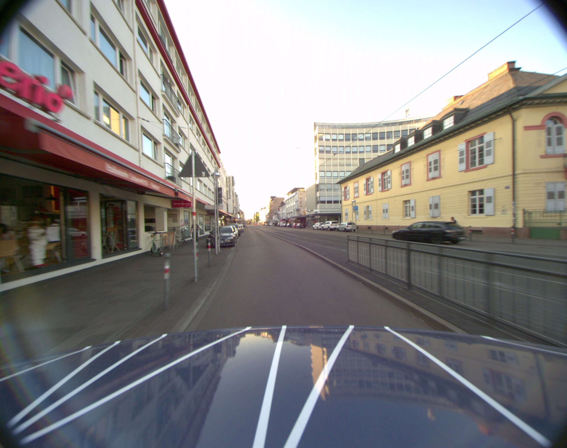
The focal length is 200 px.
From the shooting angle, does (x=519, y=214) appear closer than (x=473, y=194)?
Yes

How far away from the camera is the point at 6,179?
14.5 ft

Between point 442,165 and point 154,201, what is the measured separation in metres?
23.4

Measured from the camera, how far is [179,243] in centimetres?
1562

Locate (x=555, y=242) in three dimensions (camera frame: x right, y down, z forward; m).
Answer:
(15.23, 0.94, 11.20)

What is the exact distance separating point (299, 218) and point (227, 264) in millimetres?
67559

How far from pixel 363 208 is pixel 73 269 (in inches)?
1239

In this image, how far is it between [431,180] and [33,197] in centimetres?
2788

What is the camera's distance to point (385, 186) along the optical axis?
2672cm

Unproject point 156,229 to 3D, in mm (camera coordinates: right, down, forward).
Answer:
(-8041, 212, 12545)

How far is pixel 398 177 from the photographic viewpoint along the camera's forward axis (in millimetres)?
23690

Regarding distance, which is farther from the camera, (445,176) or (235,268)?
(445,176)

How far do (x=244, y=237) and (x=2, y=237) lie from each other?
64.8ft

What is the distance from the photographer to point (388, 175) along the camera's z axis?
25244 mm

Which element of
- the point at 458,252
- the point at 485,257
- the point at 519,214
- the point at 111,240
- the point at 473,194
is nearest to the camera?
the point at 485,257

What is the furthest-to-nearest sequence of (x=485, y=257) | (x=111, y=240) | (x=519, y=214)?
(x=519, y=214), (x=111, y=240), (x=485, y=257)

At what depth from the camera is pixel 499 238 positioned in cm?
1423

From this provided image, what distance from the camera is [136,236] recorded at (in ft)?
31.7

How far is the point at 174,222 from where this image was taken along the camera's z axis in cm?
1549

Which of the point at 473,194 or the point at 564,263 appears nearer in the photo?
the point at 564,263

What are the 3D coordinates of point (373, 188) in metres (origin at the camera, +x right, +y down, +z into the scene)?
(12.65, -5.36, 28.40)

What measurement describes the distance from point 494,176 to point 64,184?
23486 mm

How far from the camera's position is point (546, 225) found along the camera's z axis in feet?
42.7
